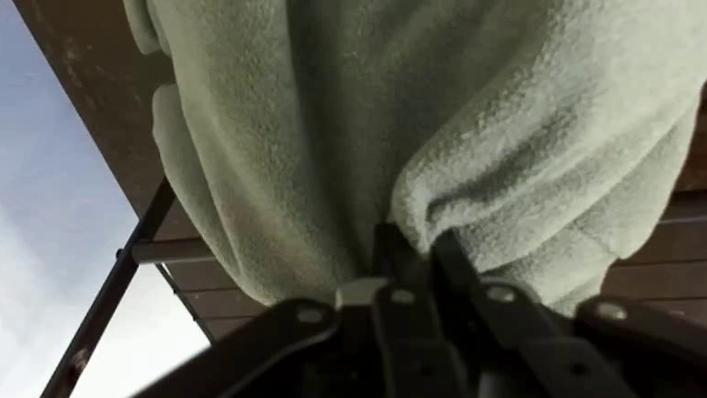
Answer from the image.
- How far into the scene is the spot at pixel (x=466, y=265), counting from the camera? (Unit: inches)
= 5.7
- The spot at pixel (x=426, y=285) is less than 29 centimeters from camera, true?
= Yes.
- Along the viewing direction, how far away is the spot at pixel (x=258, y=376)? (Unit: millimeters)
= 103
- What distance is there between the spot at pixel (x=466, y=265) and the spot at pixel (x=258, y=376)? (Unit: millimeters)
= 59
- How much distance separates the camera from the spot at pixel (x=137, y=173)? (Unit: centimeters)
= 58.0
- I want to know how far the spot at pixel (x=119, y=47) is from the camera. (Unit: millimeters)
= 487
